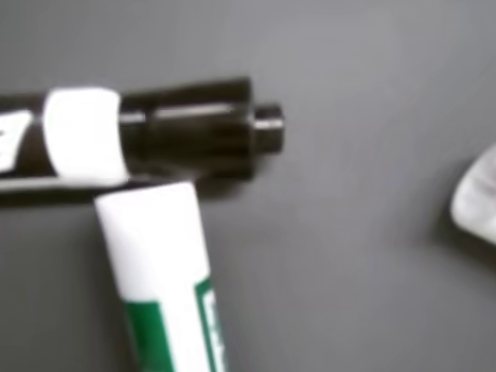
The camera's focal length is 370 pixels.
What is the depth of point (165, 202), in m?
0.063
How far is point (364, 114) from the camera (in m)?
0.073
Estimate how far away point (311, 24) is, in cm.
6.9
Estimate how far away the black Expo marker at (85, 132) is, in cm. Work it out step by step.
Real size ≈ 1.7 cm
Opposite edges: (83, 88), (89, 186)
Size in pixels = sqrt((89 - 83)^2 + (186 - 88)^2) = 98 px
Distance = focal length * real size / size in pixels = 370 * 1.7 / 98 = 6.4 cm
